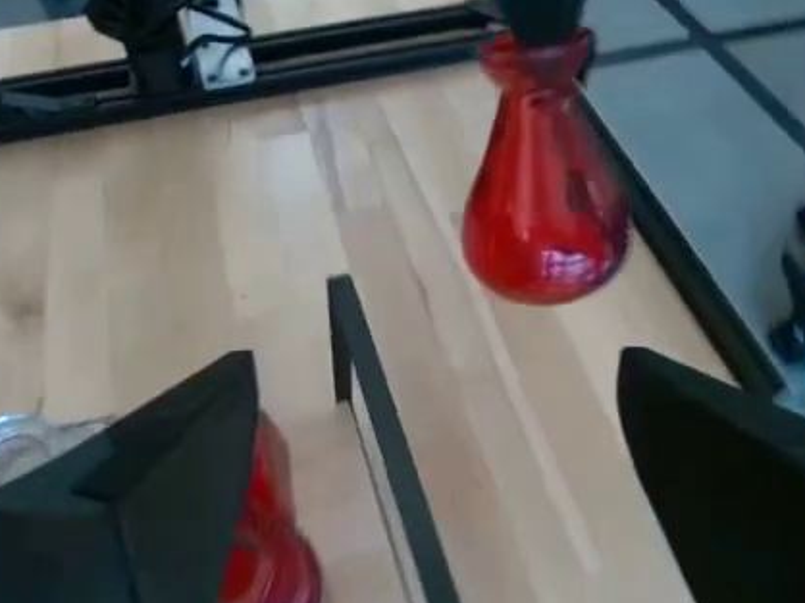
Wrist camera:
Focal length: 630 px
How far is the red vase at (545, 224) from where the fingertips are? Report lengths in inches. It's 5.8 inches.
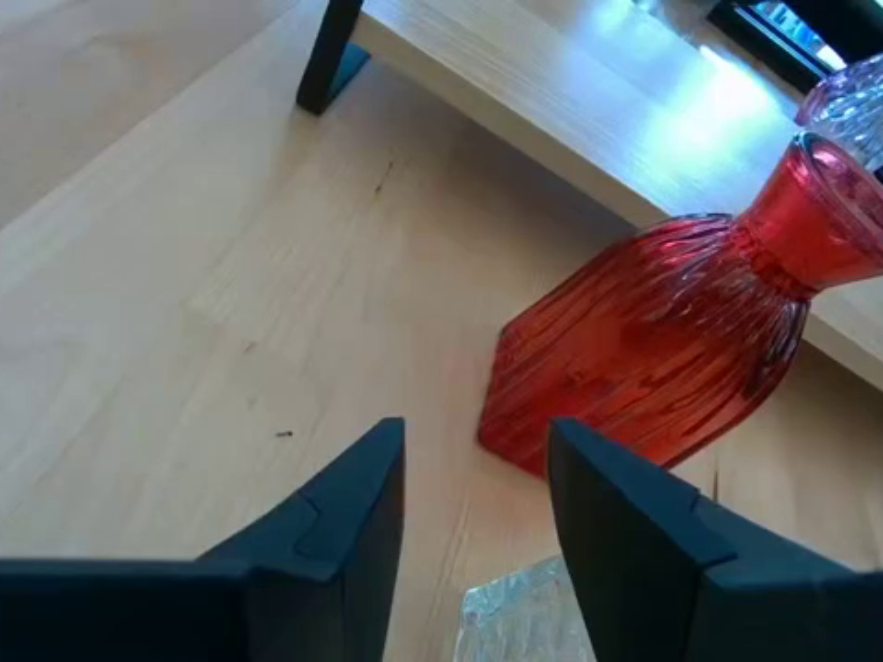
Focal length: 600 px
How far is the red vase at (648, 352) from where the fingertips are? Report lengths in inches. It's 2.6 inches.
